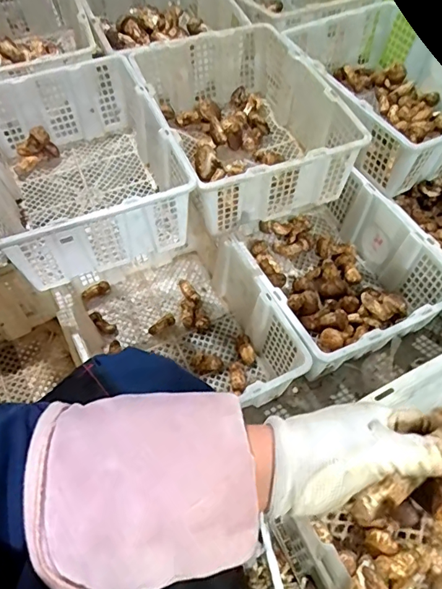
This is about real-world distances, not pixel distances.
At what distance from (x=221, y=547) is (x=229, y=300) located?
0.762 meters

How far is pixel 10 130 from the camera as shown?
1018 millimetres

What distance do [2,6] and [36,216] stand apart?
74.4 centimetres

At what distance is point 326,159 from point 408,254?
0.302 meters

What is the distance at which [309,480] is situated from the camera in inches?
11.65

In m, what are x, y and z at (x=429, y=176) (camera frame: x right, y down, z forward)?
(0.468, -0.266, 1.033)

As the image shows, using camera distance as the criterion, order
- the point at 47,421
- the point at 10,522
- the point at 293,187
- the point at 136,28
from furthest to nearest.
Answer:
the point at 136,28
the point at 293,187
the point at 47,421
the point at 10,522

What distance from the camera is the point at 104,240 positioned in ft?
2.707

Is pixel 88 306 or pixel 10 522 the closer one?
pixel 10 522

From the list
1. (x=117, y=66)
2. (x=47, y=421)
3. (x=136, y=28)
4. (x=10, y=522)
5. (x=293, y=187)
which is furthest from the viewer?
(x=136, y=28)

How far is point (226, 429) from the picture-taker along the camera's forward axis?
0.288m

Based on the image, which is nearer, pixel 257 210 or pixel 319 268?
pixel 257 210

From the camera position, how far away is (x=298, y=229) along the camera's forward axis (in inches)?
44.20

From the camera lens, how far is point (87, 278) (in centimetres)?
104.2

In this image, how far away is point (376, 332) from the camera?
823 millimetres

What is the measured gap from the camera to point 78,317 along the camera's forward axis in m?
1.035

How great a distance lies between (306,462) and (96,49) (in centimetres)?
106.4

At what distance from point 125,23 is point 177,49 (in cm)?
33.8

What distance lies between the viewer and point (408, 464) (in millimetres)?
301

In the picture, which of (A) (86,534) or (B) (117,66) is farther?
(B) (117,66)

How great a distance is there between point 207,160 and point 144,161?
0.150 metres

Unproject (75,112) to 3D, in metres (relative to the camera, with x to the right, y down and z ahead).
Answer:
(-0.328, -0.410, 1.038)

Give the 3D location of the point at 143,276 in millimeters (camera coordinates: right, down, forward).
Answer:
(-182, -43, 1083)
